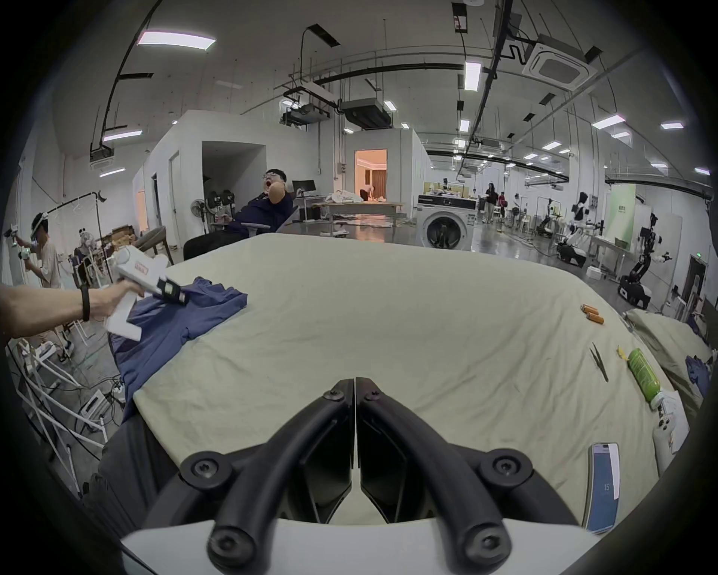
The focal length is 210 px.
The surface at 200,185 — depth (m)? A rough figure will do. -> about 3.4 metres
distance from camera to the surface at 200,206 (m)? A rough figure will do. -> about 3.3 metres
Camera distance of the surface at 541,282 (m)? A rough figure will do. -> about 0.6 metres
